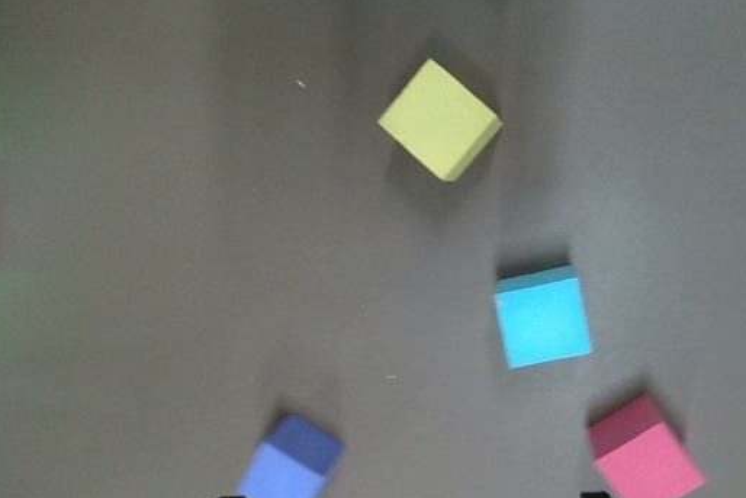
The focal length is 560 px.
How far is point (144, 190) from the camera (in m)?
0.494
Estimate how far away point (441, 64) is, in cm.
44.0
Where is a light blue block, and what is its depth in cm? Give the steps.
Location: (539, 307)
Opposite edges: (499, 326), (584, 308)
Size in pixels = √((584 − 499)² + (326 − 308)²) = 87 px
Real size ≈ 6.3 cm
Depth = focal length × real size ÷ size in pixels = 560 × 6.3 ÷ 87 = 40.6 cm
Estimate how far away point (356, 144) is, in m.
0.461
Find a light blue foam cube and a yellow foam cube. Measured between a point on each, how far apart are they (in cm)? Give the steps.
Light blue foam cube: at (293, 463), depth ≈ 46.4 cm
Yellow foam cube: at (439, 119), depth ≈ 39.0 cm
Offset in the image plane ≈ 28.9 cm
Depth offset = 46.4 − 39.0 = 7.4 cm
Straight-line distance = √(offset in the image plane² + depth offset²) = √(28.9² + 7.4²) = 29.8 cm
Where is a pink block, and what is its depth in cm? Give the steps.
Location: (642, 459)
Opposite edges: (610, 481), (676, 436)
Size in pixels = √((676 − 610)² + (481 − 436)²) = 80 px
Real size ≈ 6.0 cm
Depth = focal length × real size ÷ size in pixels = 560 × 6.0 ÷ 80 = 42.0 cm
